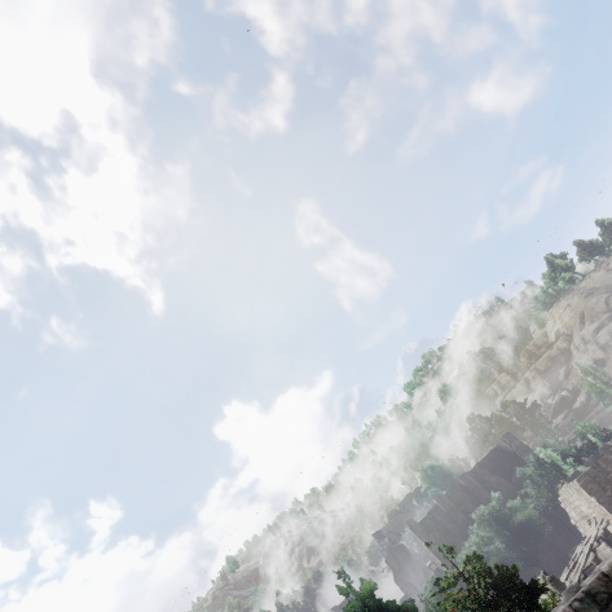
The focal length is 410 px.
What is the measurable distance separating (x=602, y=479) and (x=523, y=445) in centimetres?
2840

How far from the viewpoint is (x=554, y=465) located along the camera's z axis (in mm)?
46586

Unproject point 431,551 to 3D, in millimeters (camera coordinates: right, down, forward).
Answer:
(15502, 31328, 50976)

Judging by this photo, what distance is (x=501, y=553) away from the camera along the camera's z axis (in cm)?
4227

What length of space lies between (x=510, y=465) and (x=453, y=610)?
56778mm

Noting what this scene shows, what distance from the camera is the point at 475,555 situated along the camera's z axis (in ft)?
54.2

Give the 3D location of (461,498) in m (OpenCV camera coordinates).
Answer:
(19.94, 25.70, 54.10)

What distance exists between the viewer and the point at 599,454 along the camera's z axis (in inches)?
1742

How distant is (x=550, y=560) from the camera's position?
48.9 metres

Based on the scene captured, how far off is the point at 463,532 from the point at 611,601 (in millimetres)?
50376

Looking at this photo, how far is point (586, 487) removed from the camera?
33253 mm

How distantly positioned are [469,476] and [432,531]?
8561mm

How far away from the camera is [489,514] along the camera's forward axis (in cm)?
4544

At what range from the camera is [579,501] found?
3478cm

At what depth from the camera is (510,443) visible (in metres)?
61.1

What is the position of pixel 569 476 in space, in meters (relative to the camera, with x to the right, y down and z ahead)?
(26.37, 17.75, 43.27)
